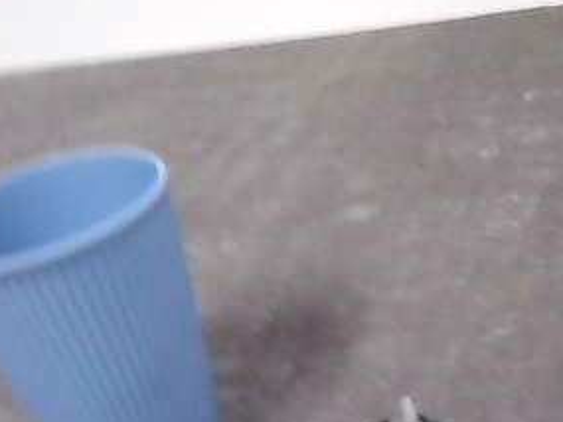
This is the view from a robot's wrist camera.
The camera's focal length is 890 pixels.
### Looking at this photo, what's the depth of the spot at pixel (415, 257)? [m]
0.432

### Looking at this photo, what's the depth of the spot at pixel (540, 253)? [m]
0.403

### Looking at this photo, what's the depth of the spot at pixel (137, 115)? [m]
0.726

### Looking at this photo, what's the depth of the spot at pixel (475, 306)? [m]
0.381

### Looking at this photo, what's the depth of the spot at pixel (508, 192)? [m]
0.464

